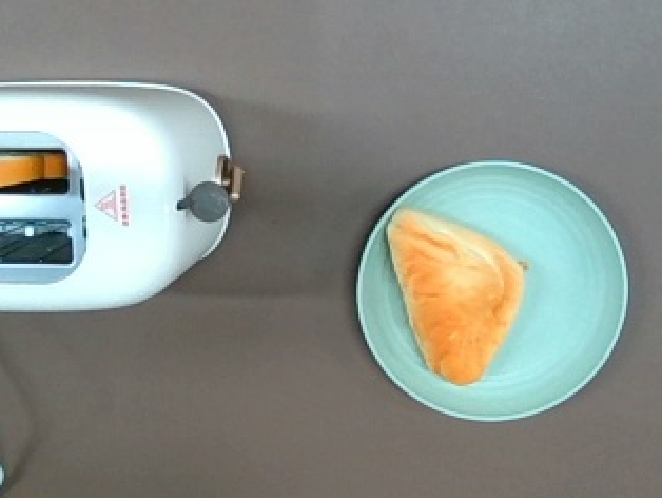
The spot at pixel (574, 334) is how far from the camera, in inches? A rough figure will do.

24 inches

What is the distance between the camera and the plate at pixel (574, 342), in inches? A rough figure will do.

24 inches

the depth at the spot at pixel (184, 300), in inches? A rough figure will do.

25 inches

